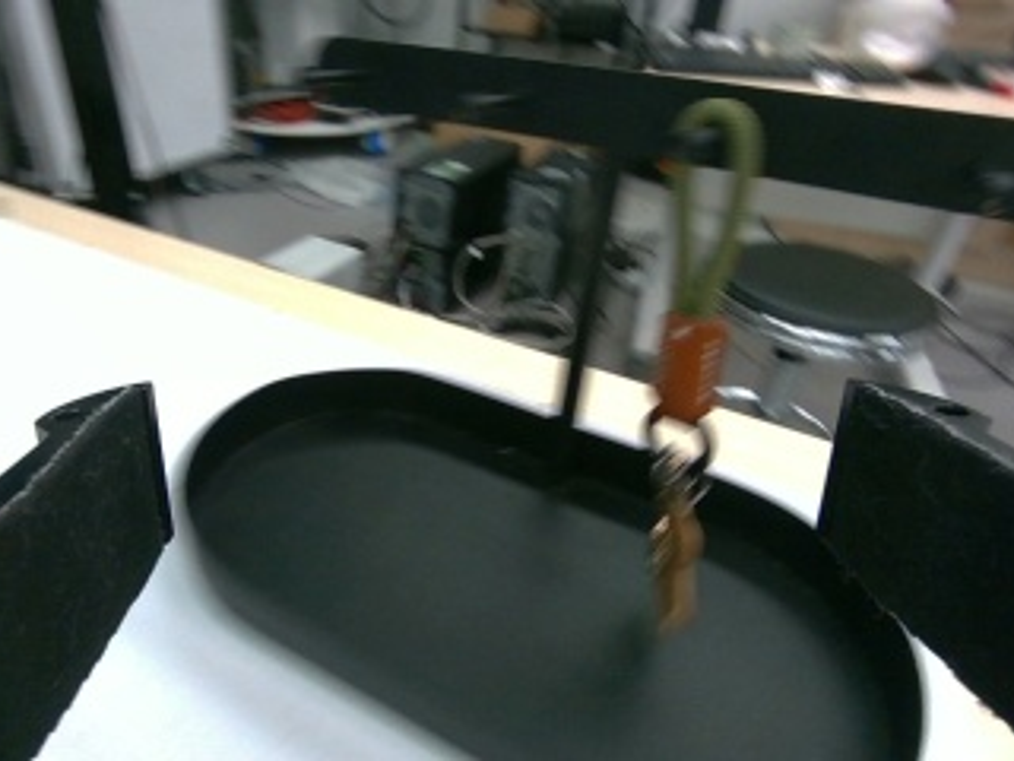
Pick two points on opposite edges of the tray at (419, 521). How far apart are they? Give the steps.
Actual size ≈ 29.3 cm
Edge pixels: (189, 475), (920, 727)
Apparent size = √((920 − 189)² + (727 − 475)²) = 773 px
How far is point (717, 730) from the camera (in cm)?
23.9
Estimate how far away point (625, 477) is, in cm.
32.7
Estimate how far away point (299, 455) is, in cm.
35.3
